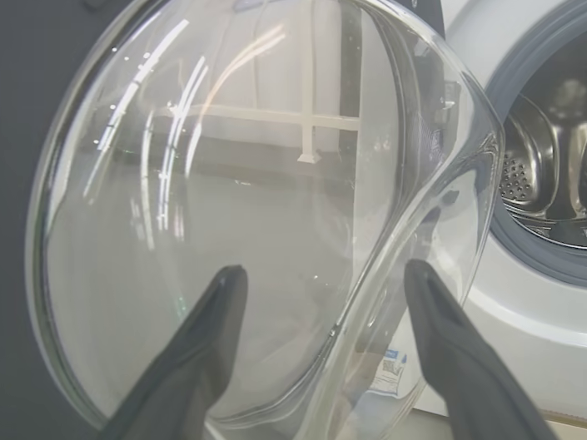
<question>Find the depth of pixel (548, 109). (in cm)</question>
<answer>65.0</answer>
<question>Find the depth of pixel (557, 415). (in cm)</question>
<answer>47.0</answer>
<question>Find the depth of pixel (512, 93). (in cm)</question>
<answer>37.7</answer>
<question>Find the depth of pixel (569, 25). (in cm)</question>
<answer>33.3</answer>
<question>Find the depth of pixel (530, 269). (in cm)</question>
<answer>46.3</answer>
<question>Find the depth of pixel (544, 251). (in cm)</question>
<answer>44.8</answer>
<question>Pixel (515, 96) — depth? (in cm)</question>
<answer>37.7</answer>
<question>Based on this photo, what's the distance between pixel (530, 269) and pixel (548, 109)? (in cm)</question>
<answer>34.7</answer>
